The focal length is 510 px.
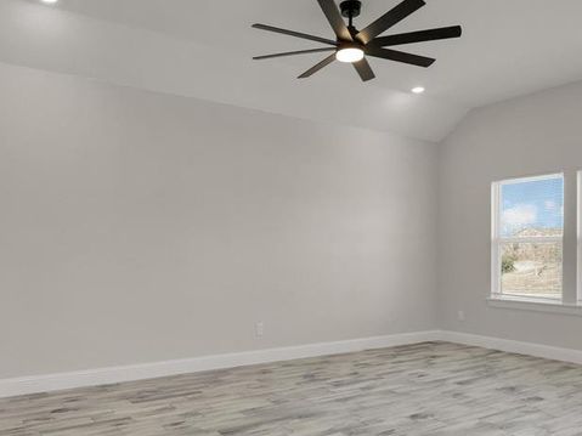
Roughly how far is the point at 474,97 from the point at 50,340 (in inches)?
213

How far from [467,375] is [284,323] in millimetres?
1949

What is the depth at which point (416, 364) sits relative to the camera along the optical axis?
5396 millimetres

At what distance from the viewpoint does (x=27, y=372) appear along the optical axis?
4.12 metres

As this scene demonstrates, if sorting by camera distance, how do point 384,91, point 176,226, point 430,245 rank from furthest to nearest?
1. point 430,245
2. point 384,91
3. point 176,226

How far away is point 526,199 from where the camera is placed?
635 centimetres

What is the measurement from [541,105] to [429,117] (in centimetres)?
127

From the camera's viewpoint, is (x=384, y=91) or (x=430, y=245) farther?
(x=430, y=245)

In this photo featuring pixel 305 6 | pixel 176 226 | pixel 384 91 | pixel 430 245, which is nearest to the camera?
pixel 305 6

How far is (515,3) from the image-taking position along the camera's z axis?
4.06m

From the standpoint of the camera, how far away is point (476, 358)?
18.9ft

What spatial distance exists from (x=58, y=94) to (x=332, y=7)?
103 inches

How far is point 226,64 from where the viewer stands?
16.3 ft

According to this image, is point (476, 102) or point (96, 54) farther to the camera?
point (476, 102)

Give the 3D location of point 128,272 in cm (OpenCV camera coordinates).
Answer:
(-152, 51, 468)

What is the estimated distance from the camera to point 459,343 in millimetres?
6760

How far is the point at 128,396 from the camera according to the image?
13.3ft

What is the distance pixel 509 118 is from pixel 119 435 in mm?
5634

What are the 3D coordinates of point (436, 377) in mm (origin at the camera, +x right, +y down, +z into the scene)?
(1399, 1537, 4868)

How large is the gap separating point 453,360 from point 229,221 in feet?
9.61

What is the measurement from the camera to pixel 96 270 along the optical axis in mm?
4519

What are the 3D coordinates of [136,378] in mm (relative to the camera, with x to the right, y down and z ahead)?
(-1436, 1492, 4596)

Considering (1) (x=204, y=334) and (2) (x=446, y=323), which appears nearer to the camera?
(1) (x=204, y=334)
